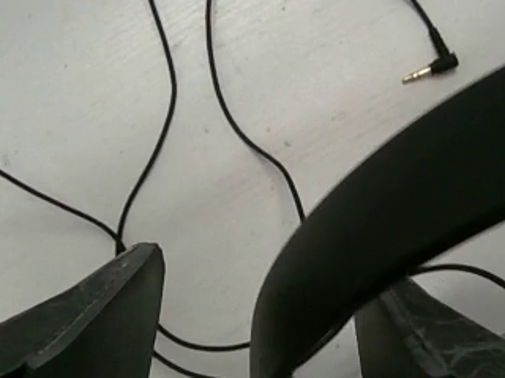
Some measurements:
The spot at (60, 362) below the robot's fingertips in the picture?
yes
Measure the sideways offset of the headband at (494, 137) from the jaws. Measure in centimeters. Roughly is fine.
3 to the right
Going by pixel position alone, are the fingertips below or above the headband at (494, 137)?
below
